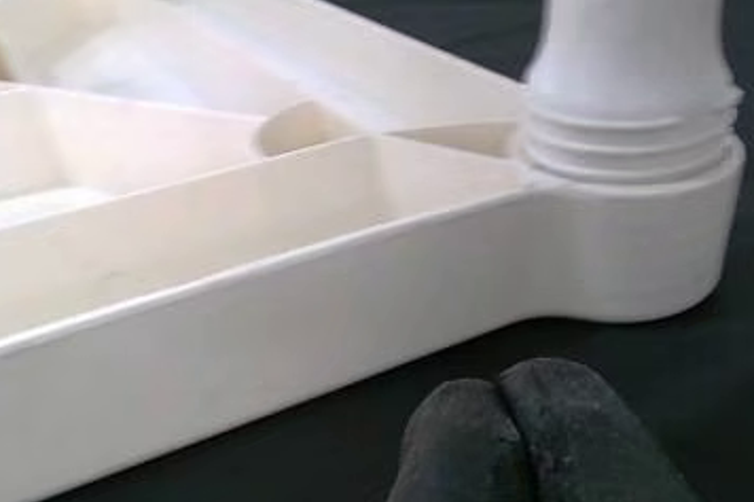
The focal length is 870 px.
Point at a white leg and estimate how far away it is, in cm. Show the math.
Location: (634, 96)
Edge pixels: (534, 62), (723, 62)
Apparent size = 723 - 534 = 189 px
True size: about 4.4 cm
Depth = focal length * true size / apparent size = 870 * 4.4 / 189 = 20.3 cm
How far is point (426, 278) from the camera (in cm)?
19.8
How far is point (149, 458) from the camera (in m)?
0.18
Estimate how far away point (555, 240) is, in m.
0.21
